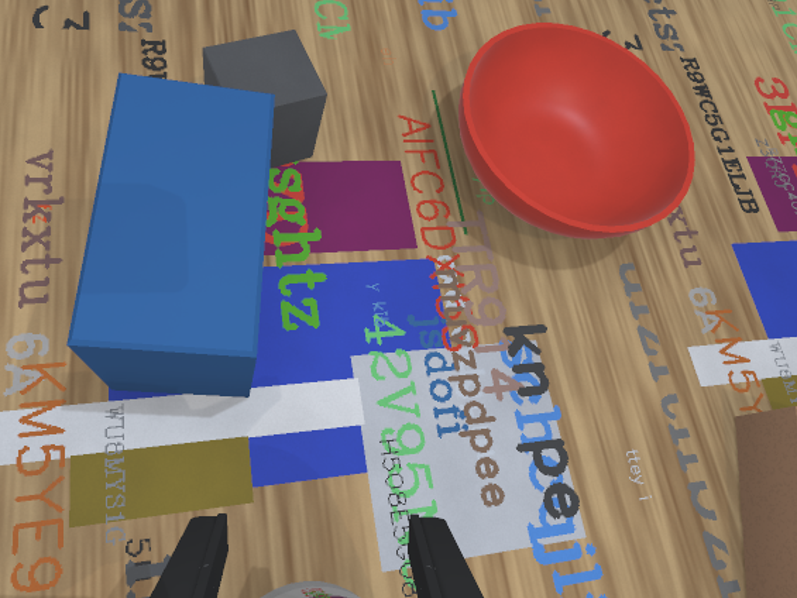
1. Quick one: fingertip distance to the block at pixel 177,240?
Options: 5.5 cm | 3.1 cm | 9.9 cm
9.9 cm
2. Is the bowl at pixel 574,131 to the gripper's left or to its right?
Options: right | left
right
3. To aim at the block at pixel 280,76, where should the TCP go, across and up or down?
Options: left by 1.6 cm; down by 10.4 cm | left by 1.6 cm; up by 10.4 cm
left by 1.6 cm; up by 10.4 cm
